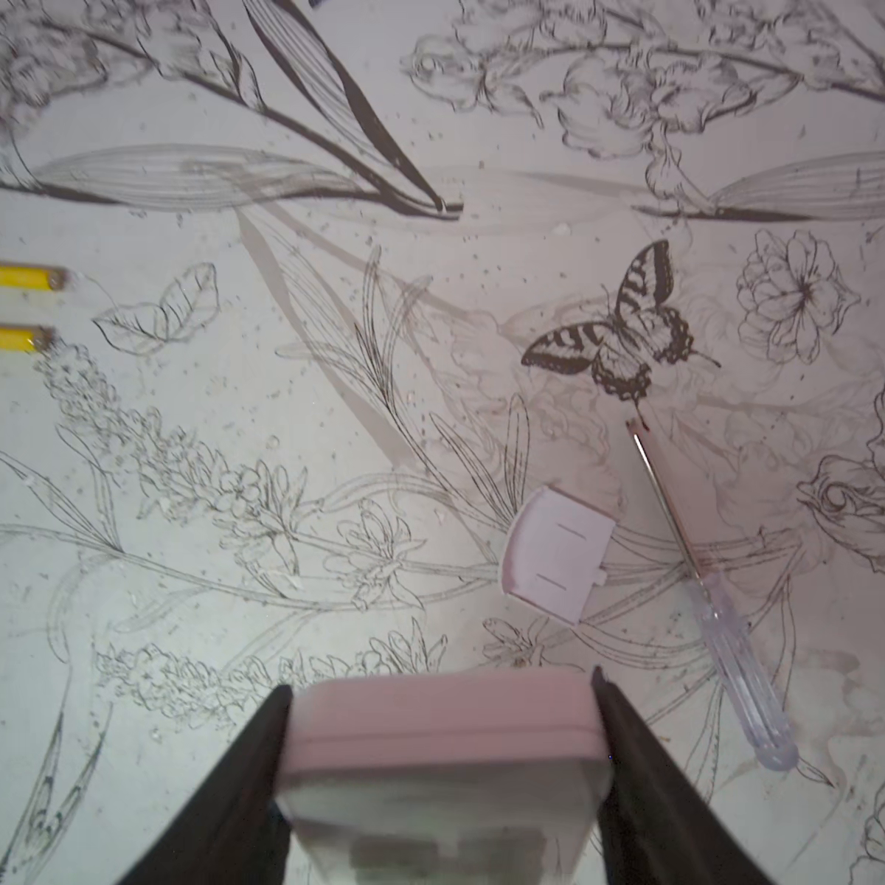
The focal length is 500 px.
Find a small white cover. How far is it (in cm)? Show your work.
Location: (559, 564)
Edges: (531, 605), (582, 503)
Apparent size = √((582 − 531)² + (605 − 503)²) = 114 px
Actual size ≈ 4.9 cm
Depth = focal length × actual size ÷ apparent size = 500 × 4.9 ÷ 114 = 21.5 cm
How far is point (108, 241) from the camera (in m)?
0.26
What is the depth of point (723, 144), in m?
0.26
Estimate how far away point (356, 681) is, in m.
0.08
